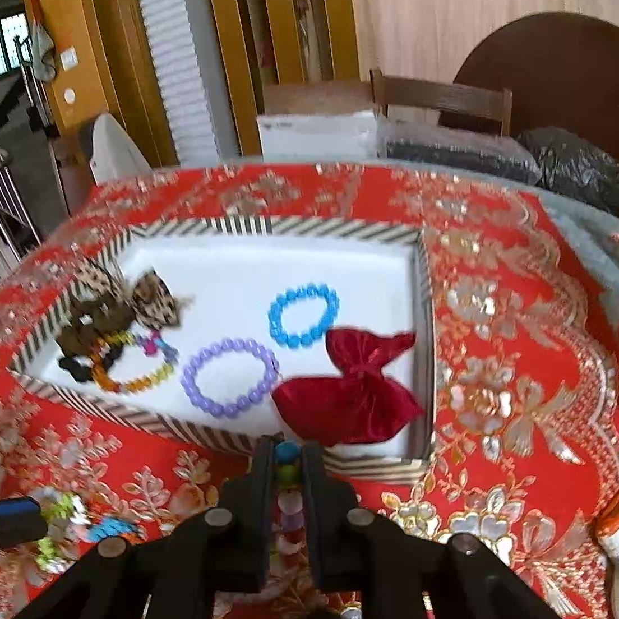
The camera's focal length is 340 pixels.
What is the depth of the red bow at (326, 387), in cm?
19.9
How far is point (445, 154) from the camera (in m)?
0.51
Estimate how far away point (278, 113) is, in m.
0.69
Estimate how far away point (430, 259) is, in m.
0.31
